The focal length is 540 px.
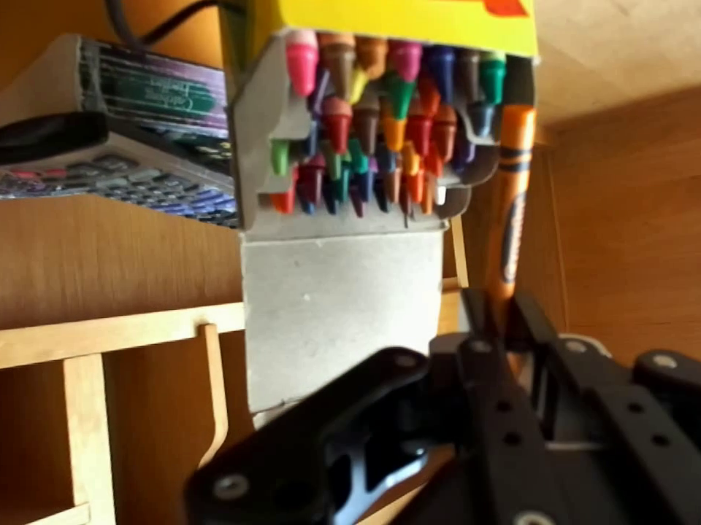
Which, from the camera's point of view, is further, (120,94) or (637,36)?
(637,36)

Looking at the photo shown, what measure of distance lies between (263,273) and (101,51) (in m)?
0.086

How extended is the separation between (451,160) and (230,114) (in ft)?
0.208

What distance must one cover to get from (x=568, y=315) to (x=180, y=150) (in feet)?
1.473

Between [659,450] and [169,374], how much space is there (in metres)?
0.318

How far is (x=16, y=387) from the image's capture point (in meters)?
0.328

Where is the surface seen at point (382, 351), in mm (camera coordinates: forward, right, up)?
(124, 7, -21)

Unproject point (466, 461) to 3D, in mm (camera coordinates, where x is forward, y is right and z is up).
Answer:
(90, 20, -34)

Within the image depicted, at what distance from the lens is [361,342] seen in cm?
18.0

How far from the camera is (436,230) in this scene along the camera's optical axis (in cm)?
18.1

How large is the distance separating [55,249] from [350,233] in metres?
0.324

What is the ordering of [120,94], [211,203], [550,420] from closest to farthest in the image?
[550,420] < [120,94] < [211,203]

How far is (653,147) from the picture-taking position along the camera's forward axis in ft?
1.520

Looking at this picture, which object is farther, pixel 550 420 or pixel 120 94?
pixel 120 94

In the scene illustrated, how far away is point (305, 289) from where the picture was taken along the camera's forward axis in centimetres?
16.9

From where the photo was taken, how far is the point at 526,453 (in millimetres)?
83

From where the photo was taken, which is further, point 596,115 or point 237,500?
point 596,115

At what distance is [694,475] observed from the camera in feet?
0.243

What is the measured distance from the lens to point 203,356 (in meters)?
0.325

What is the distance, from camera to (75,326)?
27.9cm

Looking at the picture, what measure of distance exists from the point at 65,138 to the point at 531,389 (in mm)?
152

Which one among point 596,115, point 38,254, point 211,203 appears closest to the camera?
point 211,203

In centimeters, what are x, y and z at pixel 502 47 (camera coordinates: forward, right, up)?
(12.8, 3.7, 5.2)
